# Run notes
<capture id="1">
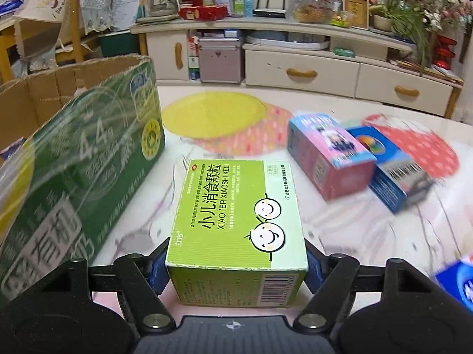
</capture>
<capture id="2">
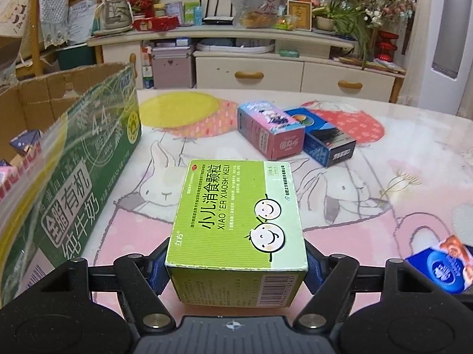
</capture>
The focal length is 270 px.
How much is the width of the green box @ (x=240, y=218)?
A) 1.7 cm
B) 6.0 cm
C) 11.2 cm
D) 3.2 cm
B
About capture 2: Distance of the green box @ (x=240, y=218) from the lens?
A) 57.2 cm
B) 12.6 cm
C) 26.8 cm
B
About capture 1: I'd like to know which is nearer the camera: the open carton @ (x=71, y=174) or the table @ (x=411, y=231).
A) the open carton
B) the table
A
